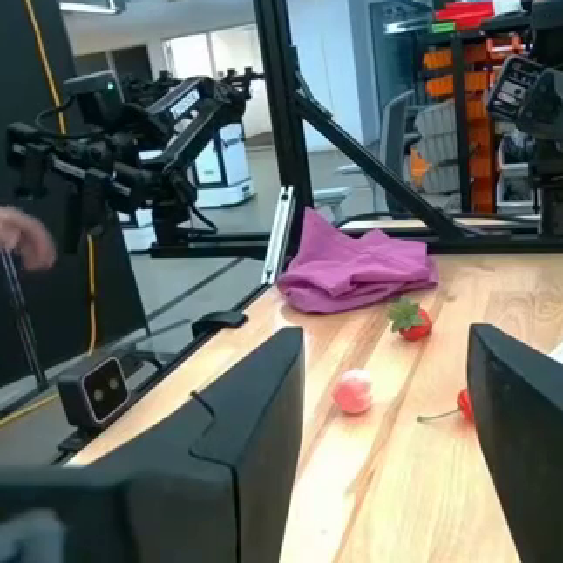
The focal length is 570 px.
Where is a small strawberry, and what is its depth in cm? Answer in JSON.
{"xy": [410, 321], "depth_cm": 53.8}
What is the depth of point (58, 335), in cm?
247.8
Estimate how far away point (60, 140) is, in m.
0.718
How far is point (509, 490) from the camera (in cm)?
8.6
